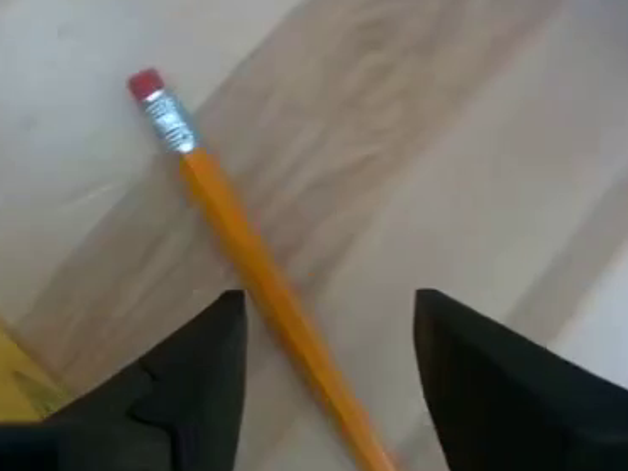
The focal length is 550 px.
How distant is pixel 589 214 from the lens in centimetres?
15.7

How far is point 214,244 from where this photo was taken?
12.8 cm

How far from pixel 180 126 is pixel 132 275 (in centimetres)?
3.5

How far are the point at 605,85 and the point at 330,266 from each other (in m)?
0.093

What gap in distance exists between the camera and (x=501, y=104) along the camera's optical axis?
147 mm

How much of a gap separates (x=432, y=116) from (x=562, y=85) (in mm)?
40

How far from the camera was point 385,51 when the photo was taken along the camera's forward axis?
137mm

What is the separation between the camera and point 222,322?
8.8 cm

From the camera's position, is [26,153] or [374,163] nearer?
[26,153]

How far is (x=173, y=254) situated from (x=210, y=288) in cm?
1.2

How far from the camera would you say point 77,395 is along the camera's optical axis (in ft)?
0.391

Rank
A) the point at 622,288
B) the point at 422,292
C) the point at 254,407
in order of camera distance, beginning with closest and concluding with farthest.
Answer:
the point at 422,292 < the point at 254,407 < the point at 622,288

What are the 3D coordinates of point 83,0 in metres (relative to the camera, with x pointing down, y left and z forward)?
(-0.052, 0.051, 0.117)

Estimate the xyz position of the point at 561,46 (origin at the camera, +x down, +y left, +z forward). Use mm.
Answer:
(-51, -67, 151)

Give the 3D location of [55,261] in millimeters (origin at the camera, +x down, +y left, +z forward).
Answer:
(6, 57, 118)

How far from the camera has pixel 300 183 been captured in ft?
0.438

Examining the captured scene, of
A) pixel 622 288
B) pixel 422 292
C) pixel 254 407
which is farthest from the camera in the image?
pixel 622 288

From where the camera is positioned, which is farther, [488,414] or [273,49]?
[273,49]

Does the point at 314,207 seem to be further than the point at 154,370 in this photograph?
Yes

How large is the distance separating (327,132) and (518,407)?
0.083 m

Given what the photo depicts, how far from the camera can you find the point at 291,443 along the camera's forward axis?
0.136 metres

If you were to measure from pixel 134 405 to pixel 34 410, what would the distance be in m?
0.065

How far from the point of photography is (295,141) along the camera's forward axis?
0.132m
